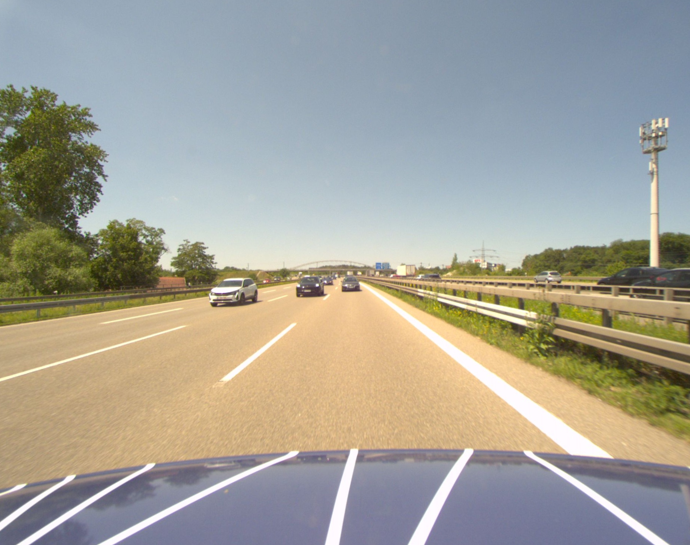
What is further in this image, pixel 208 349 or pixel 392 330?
pixel 392 330

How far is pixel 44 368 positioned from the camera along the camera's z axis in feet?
22.9

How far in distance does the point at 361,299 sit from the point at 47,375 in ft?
55.7

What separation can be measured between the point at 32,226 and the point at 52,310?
32.2 meters

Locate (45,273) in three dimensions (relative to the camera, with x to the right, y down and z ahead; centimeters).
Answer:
(-3236, 13, 3773)

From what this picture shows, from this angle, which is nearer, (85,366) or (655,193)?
(85,366)

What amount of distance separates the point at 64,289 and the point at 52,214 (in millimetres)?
14836

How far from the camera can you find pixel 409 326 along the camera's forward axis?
10435 mm

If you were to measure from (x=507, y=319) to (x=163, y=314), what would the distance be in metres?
16.1

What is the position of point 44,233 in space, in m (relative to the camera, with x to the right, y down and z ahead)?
(-32.78, -4.15, 38.17)

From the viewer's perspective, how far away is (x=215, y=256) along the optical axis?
80.1 meters

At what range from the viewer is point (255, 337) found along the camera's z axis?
9.63m

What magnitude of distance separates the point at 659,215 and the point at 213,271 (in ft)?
320

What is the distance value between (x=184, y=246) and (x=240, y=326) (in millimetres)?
72858

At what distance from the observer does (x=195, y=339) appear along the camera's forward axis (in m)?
9.73

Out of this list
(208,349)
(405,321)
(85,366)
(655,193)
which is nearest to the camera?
(85,366)

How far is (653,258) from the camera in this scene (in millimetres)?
71429

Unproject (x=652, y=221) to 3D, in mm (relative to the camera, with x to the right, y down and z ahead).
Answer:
(66891, -10946, 72060)

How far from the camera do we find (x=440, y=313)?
12.9 m

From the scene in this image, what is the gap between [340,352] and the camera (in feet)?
24.2

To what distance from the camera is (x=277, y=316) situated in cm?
1457

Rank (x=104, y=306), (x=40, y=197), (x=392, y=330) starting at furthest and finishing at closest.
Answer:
1. (x=40, y=197)
2. (x=104, y=306)
3. (x=392, y=330)

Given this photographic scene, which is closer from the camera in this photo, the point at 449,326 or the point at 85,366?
the point at 85,366
